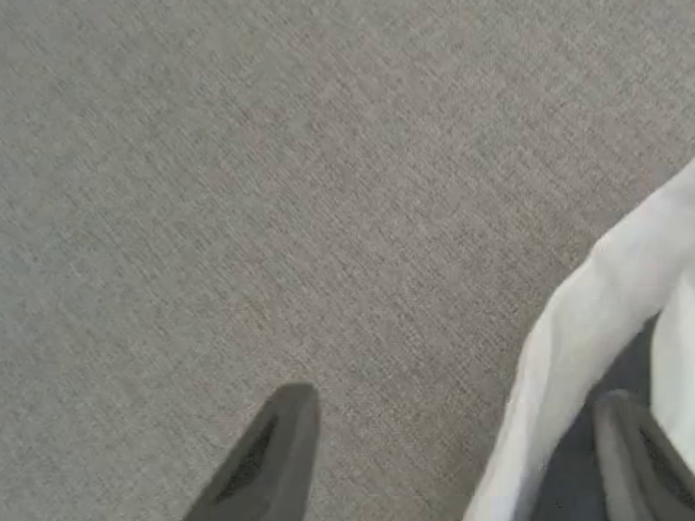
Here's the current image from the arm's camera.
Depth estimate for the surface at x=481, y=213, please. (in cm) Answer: 18.3 cm or so.
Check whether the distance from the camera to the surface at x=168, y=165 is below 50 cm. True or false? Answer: true
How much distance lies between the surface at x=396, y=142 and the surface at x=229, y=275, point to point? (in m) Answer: That's roughly 0.056 m.
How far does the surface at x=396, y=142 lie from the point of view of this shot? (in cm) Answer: Estimated at 19.4 cm.
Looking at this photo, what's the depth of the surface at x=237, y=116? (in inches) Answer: Depth: 8.2 in.
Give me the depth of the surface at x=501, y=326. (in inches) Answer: The depth is 6.8 in.
